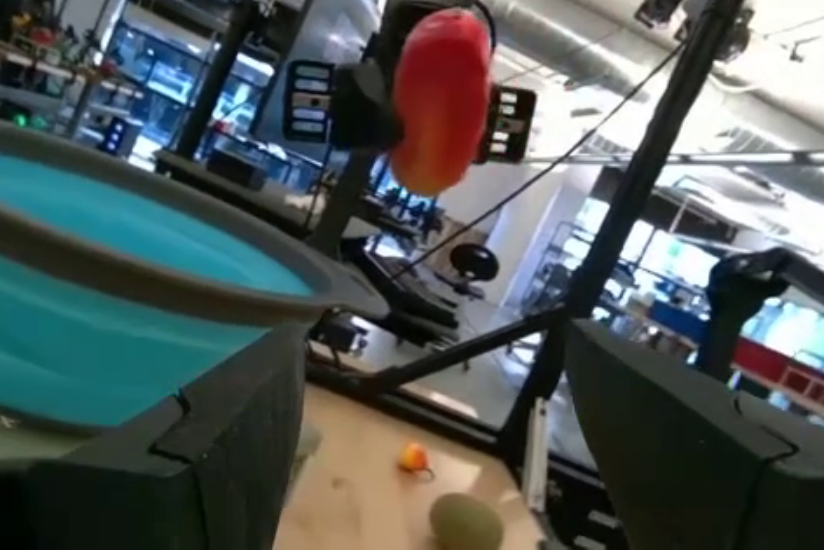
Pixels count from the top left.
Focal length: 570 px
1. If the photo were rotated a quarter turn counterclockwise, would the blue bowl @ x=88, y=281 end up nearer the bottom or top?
bottom
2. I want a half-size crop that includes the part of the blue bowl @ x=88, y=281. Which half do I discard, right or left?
right
